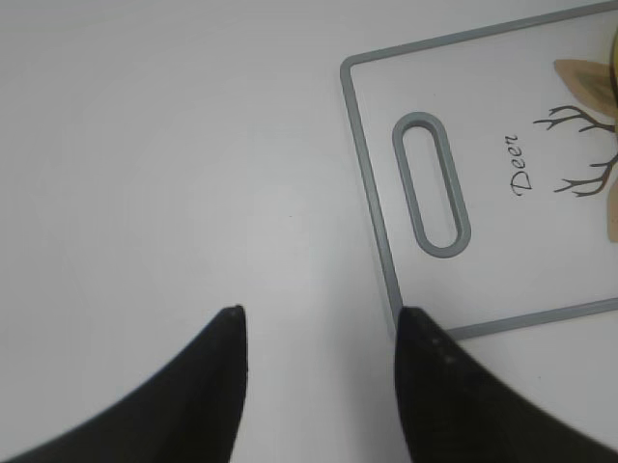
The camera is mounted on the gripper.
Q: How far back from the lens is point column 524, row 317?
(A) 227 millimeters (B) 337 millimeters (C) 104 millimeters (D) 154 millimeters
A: B
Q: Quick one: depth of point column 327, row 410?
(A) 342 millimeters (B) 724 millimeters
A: A
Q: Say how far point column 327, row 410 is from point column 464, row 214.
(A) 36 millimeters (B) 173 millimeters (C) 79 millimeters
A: B
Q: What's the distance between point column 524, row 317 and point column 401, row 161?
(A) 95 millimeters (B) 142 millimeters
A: B
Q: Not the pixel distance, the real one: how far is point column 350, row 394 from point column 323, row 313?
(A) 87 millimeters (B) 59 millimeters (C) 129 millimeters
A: B
